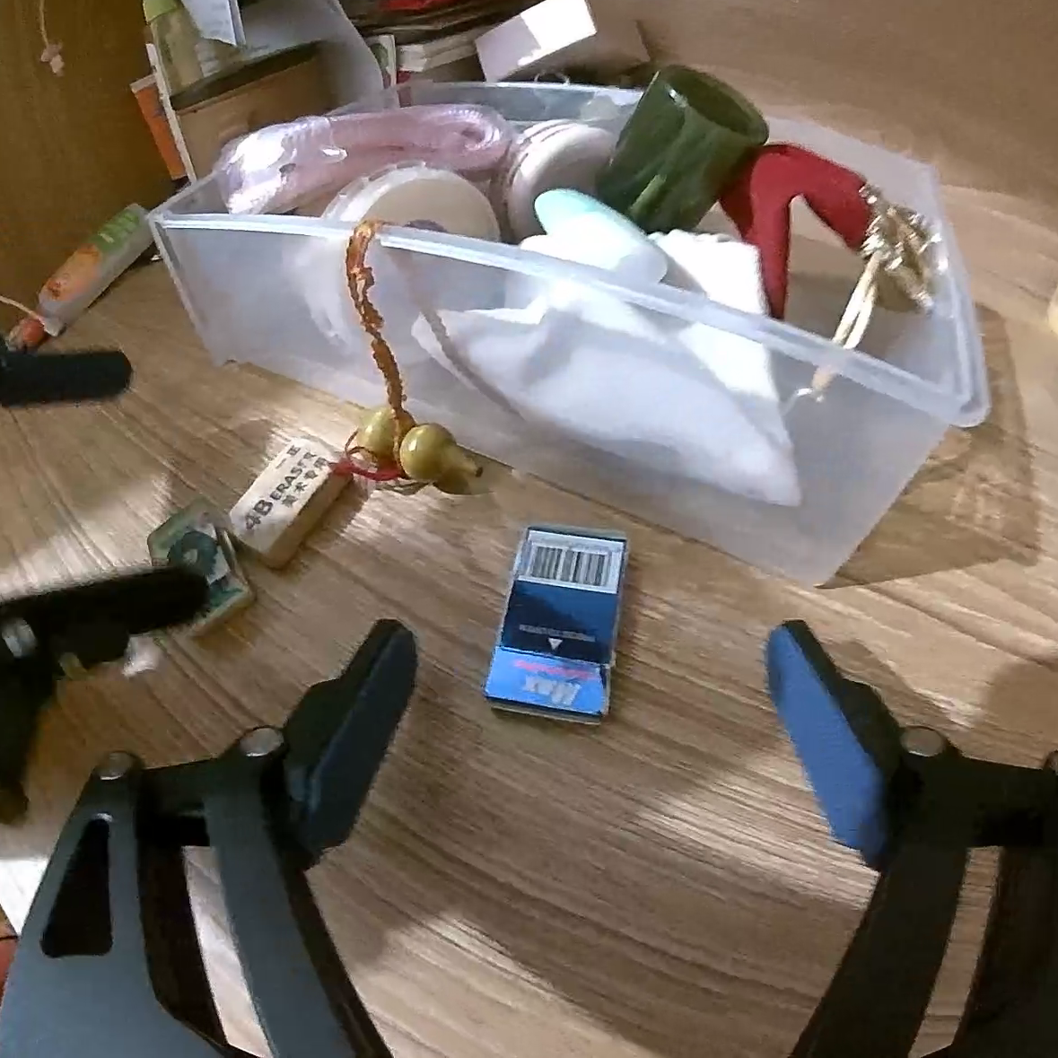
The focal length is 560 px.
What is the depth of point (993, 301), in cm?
23.6
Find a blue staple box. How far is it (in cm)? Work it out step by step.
Location: (560, 633)
Edge pixels: (503, 615), (618, 630)
Span in pixels = sqrt((618 - 503)^2 + (630 - 615)^2) = 116 px
Physical span ≈ 2.7 cm
Distance = focal length * physical span / span in pixels = 560 * 2.7 / 116 = 13.0 cm
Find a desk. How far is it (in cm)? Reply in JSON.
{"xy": [598, 835], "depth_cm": 10.2}
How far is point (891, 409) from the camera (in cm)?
8.5
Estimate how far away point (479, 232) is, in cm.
16.8
